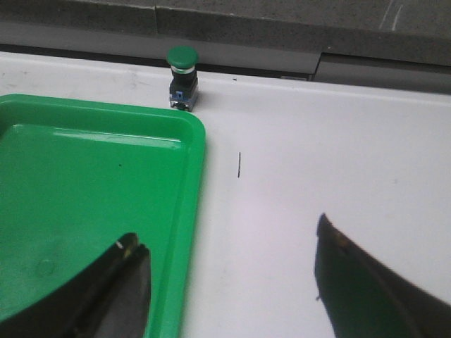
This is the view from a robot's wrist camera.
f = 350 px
Q: whats the distance to the green button located at (182, 56) from the gripper fingers
Measure in cm. Digits only.
A: 34.2
